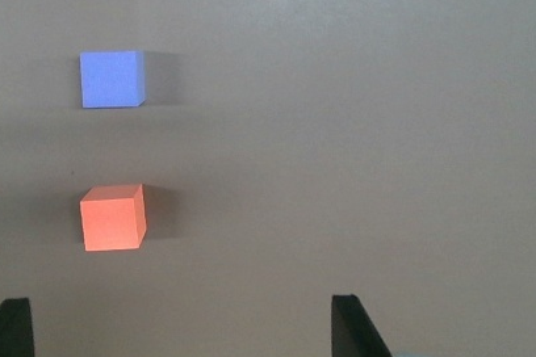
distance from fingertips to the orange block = 17 inches
